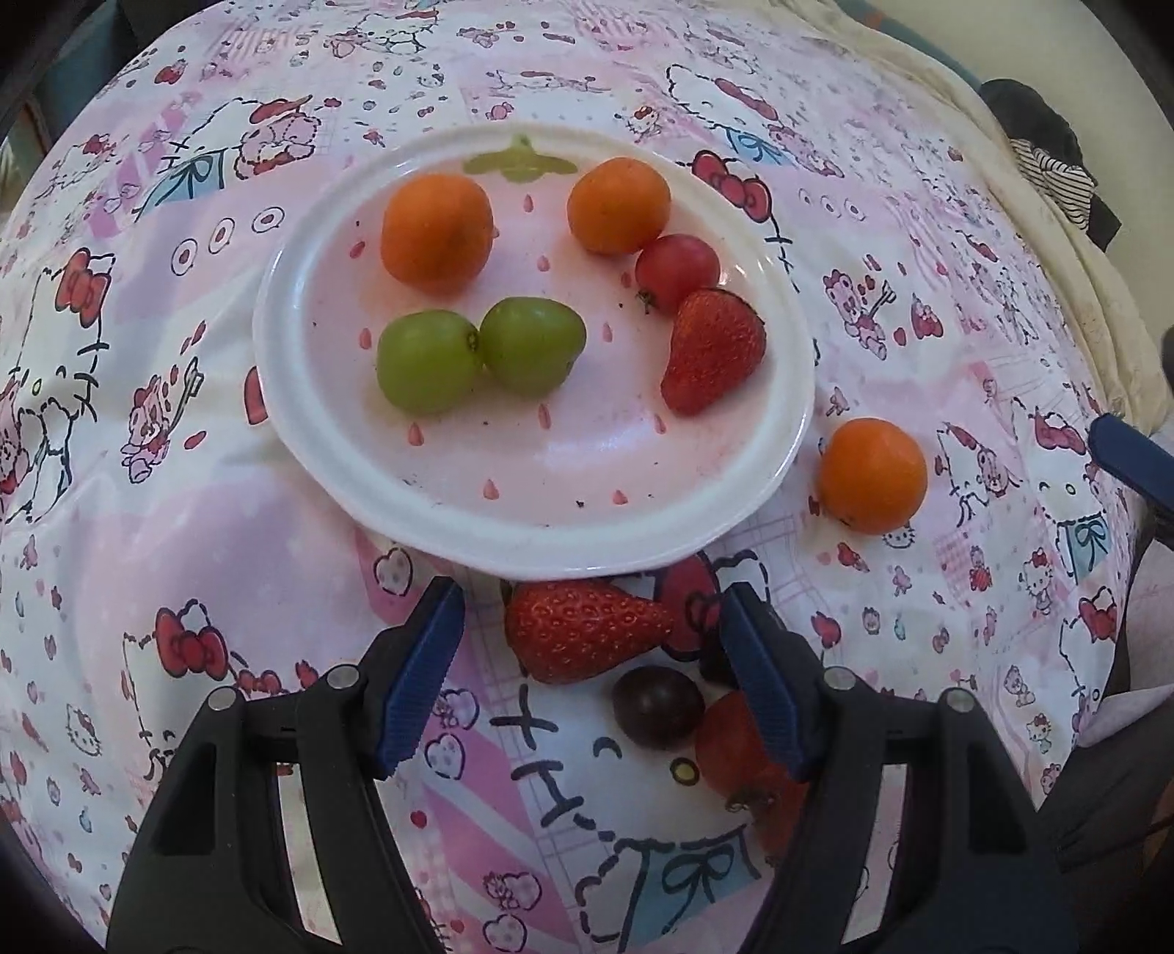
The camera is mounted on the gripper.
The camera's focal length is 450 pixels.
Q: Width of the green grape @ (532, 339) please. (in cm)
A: approx. 3.1 cm
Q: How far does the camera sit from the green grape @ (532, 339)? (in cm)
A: approx. 12.8 cm
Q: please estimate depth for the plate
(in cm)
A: approx. 13.8 cm
